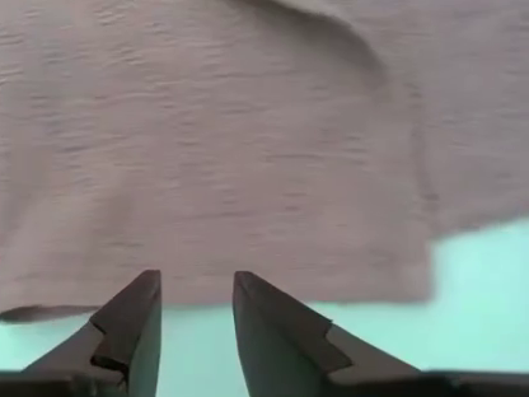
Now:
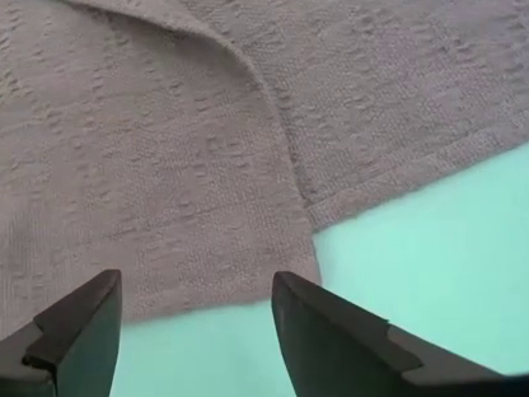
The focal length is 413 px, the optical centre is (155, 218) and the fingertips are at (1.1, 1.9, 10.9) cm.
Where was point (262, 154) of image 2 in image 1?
[383, 152]
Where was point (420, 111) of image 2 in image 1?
out of view
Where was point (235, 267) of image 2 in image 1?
[339, 264]
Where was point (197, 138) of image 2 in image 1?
[314, 127]
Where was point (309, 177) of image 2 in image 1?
[434, 182]
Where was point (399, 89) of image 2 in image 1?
out of view
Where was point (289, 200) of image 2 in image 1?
[407, 203]
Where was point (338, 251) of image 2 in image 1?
[455, 260]
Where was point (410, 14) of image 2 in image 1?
out of view
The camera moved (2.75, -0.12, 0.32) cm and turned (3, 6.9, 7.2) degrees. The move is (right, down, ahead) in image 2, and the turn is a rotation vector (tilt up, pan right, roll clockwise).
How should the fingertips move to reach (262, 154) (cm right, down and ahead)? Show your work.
Match in image 1: (383, 152)
Lens distortion: small
With the camera's turn undone = (383, 152) rotated by (-3, -6.9, -7.2) degrees = (313, 154)
Shift in x = 313 − 262 = 51 px
Pixels from centre = 313 − 155 = 158 px
Depth = (focal length × move right − pixels from centre × move ahead) / shift = (413 × 2.75 − 158 × 0.32) / 51 = (1135.75 − 50.56) / 51 = 1085.19 / 51 = 21.3 cm
Right of the camera = (x − centre x) × depth / focal length = (262 − 155) × 21.3 / 413 = 5.5 cm
Down from the camera = (y − centre y) × depth / focal length = (154 − 218) × 21.3 / 413 = -3.3 cm
Offset = (right, down, depth) − fingertips = (5.5, -3.3, 21.3) − (1.1, 1.9, 10.9) = (4.4, -5.2, 10.4) cm
Between the fingers? no
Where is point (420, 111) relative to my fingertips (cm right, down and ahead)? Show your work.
Match in image 1: out of view, so can't triangulate
Depth ≈ 19.9 cm
Right of the camera = (x − centre x) × depth / focal length = (420 − 155) × 19.9 / 413 = 12.8 cm
Down from the camera = (y − centre y) × depth / focal length = (111 − 218) × 19.9 / 413 = -5.2 cm
Offset = (right, down, depth) − fingertips = (12.8, -5.2, 19.9) − (1.1, 1.9, 10.9) = (11.7, -7.1, 9.0) cm
Between the fingers? no
